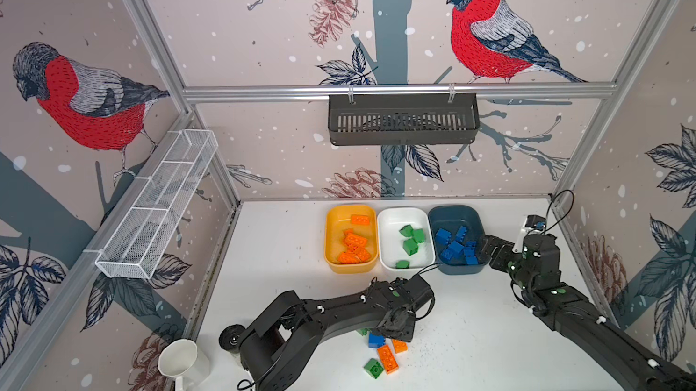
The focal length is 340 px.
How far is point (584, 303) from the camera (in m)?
0.592
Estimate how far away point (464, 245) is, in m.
1.056
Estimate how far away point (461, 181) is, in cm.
123.0
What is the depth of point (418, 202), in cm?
126.3
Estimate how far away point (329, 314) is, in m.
0.524
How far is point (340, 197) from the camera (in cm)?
127.1
